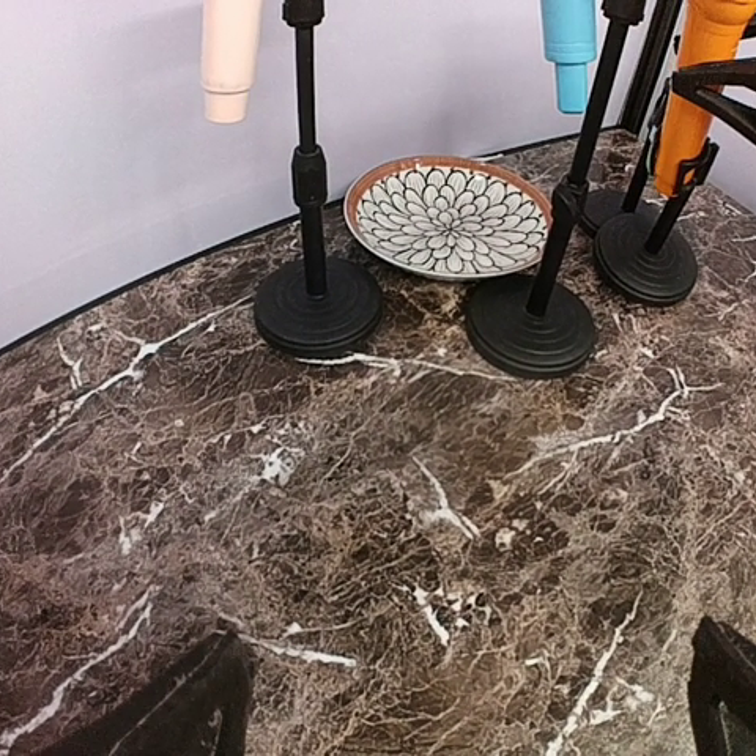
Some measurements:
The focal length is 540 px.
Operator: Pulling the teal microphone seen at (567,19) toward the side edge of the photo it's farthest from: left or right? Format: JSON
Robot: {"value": "left"}
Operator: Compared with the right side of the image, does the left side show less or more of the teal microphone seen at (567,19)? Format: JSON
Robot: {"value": "less"}
